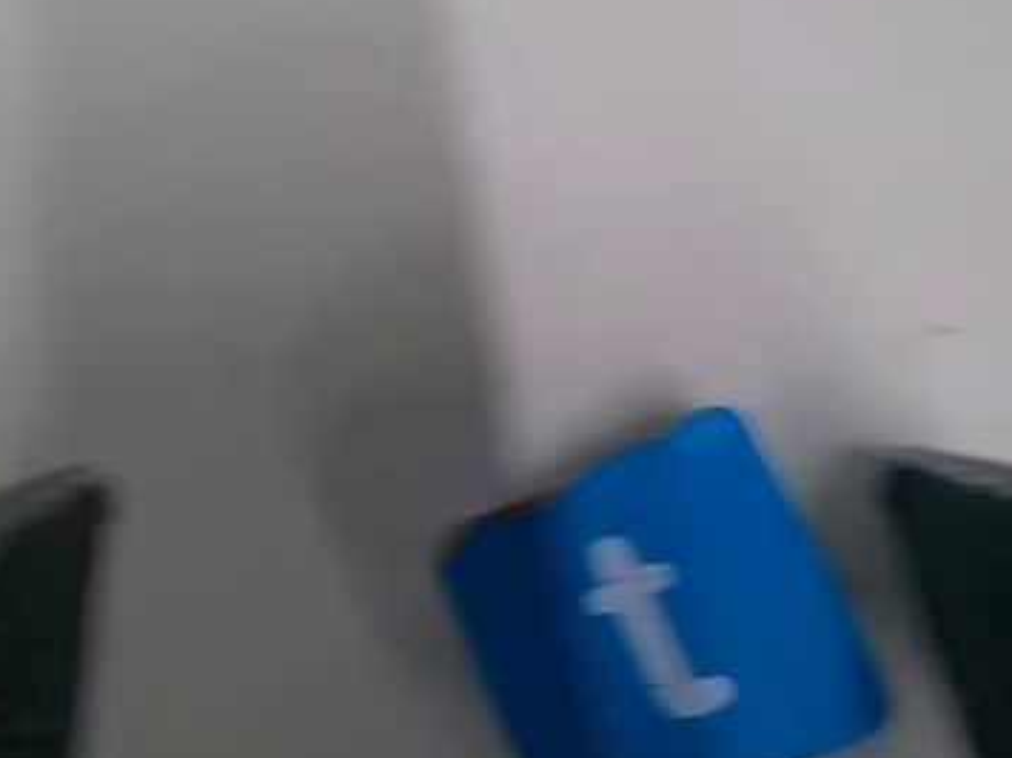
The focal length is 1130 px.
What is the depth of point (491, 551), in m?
0.101
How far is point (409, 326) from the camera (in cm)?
11.7
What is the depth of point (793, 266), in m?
0.113
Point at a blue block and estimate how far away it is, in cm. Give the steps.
Location: (662, 634)
Endpoints: (494, 706), (821, 557)
Span in pixels = √((821 − 494)² + (706 − 557)²) = 359 px
Actual span ≈ 3.1 cm
Distance = focal length × actual span / span in pixels = 1130 × 3.1 / 359 = 9.8 cm
